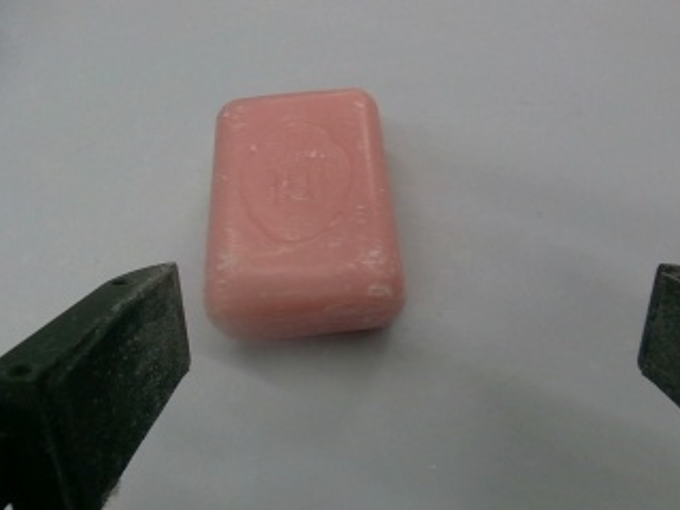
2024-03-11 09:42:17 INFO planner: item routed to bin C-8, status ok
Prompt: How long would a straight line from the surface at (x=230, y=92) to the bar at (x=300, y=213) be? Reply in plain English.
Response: My estimate is 91 mm.

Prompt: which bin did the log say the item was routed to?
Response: bin C-8

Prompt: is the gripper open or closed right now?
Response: The gripper is open.

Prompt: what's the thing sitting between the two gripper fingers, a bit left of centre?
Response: a bar of soap

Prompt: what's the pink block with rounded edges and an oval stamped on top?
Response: a bar of soap

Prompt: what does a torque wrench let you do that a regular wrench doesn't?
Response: It lets you tighten a bolt to a specific torque.

